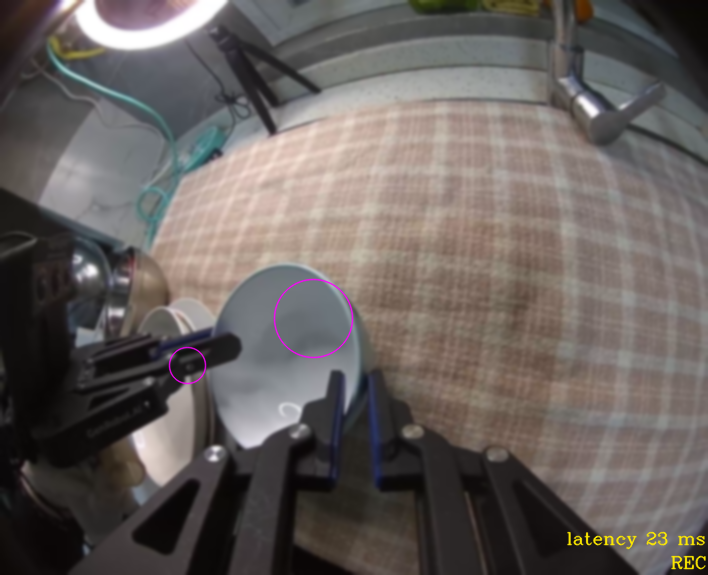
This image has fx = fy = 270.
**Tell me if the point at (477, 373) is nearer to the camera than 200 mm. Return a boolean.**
True

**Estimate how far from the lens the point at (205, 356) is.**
141 mm

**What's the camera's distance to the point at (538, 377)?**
130 mm

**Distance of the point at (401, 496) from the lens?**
146 mm

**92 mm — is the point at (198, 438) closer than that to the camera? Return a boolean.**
False

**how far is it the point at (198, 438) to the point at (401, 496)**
149 mm

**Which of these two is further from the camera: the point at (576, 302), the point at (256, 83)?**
The point at (256, 83)

